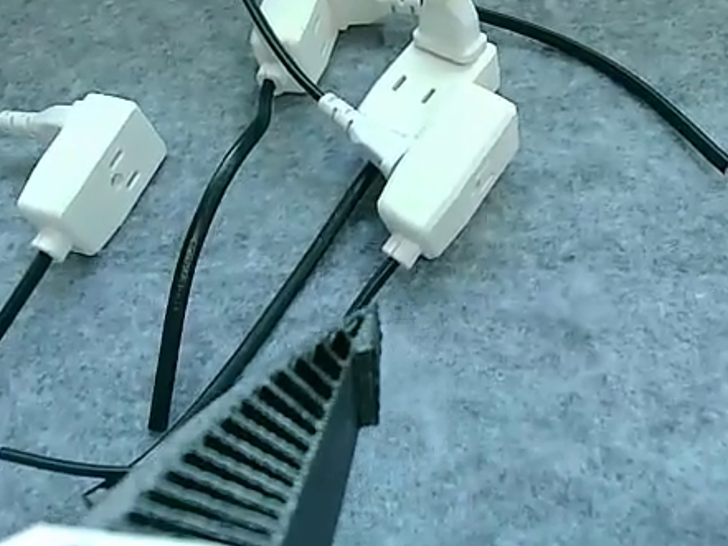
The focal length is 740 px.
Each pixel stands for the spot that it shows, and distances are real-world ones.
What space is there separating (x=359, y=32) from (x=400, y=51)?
2.2 centimetres

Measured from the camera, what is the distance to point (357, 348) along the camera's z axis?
12.0 cm

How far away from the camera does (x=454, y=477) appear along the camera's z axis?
192 millimetres

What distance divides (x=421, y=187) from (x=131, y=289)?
101 mm

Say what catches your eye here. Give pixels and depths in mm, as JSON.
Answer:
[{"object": "single socket block", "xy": [94, 170], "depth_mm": 238}, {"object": "white plug", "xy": [449, 14], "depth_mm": 227}]

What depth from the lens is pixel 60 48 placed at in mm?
313

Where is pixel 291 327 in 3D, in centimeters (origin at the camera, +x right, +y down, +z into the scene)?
(-2.2, 1.6, 22.5)

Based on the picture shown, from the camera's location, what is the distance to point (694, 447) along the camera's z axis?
0.183 m

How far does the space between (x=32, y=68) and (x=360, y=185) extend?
16.2cm

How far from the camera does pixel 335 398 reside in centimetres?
11.1

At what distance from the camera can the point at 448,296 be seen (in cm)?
21.9

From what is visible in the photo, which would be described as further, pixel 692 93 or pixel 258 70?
pixel 258 70

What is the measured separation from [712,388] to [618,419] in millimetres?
26

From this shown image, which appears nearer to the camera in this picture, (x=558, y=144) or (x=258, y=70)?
(x=558, y=144)

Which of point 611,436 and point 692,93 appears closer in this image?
point 611,436

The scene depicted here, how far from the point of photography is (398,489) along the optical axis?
0.194m

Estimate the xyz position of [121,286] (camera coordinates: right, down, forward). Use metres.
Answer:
(-0.077, 0.004, 0.245)

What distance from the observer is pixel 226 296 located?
235 millimetres
